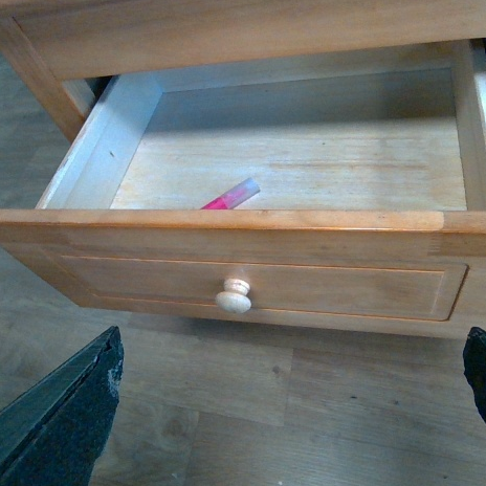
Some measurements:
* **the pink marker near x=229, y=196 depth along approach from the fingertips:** 28 cm
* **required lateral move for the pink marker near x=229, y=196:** Left
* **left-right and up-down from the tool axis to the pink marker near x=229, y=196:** 3 cm to the left; 9 cm down
